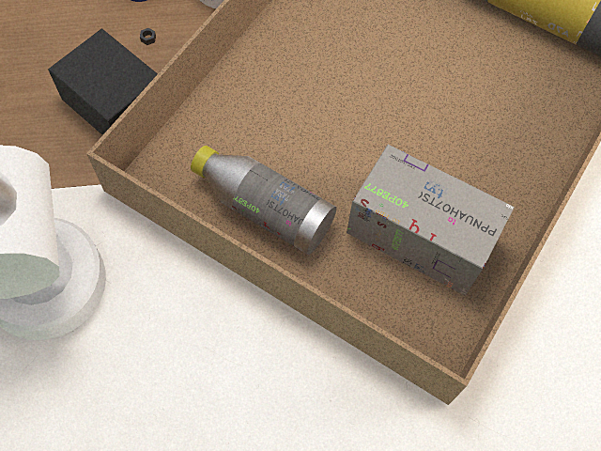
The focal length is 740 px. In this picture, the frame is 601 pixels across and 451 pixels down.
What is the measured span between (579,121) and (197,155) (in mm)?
415

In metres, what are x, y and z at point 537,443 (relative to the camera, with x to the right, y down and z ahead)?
(0.212, 0.194, 0.661)

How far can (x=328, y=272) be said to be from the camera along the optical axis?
72.3 cm

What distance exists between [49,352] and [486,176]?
0.468 meters

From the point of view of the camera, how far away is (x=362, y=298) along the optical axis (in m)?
0.713

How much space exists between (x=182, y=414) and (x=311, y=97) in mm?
363

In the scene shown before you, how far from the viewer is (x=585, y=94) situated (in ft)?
2.691

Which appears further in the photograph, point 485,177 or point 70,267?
point 485,177

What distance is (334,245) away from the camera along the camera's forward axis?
736 mm

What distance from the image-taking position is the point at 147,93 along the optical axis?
0.726 m

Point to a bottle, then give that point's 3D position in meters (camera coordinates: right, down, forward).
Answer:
[266, 197], at (-0.032, -0.026, 0.699)

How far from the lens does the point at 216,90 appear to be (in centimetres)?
81.2

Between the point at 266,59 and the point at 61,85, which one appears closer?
the point at 61,85

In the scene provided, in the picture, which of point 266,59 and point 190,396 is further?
point 266,59

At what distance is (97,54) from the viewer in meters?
0.763

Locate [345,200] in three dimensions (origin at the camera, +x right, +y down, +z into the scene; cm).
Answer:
(4.6, -2.5, 75.7)

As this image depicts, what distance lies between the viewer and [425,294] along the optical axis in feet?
2.349

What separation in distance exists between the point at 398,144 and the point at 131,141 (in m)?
0.278
